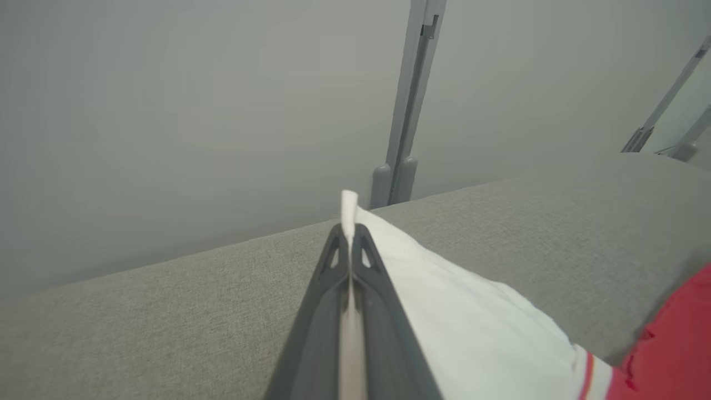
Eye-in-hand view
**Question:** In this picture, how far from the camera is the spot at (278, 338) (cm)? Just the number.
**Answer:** 17.1

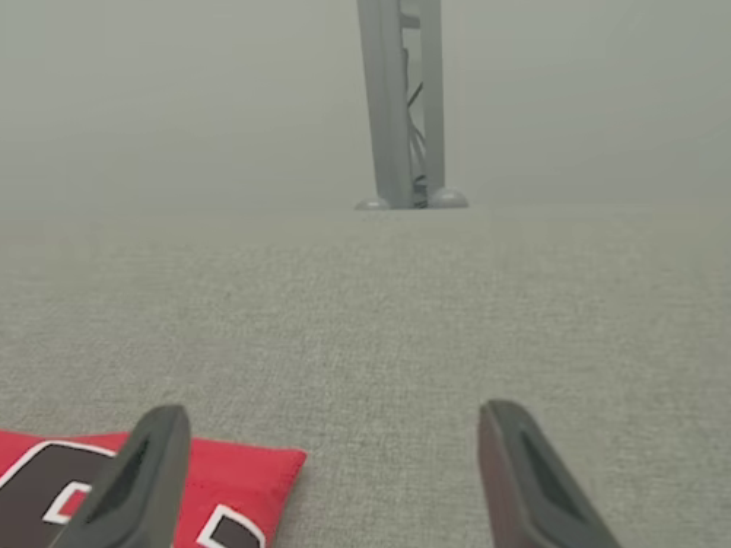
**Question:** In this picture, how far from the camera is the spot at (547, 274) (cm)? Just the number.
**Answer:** 34.1

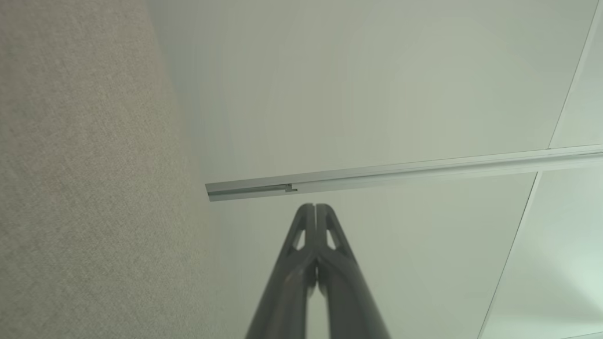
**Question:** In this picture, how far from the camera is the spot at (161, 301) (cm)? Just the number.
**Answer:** 27.6

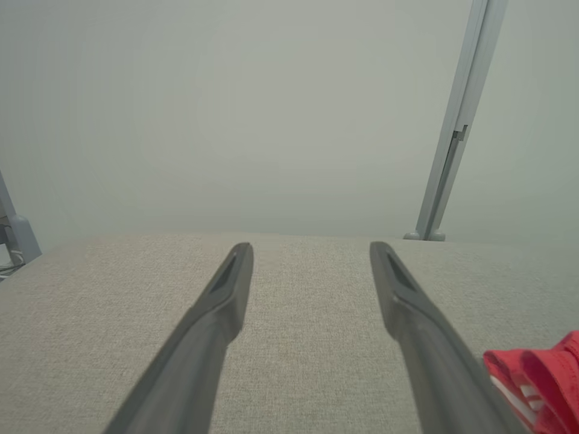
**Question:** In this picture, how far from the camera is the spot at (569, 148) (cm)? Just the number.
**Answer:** 63.8

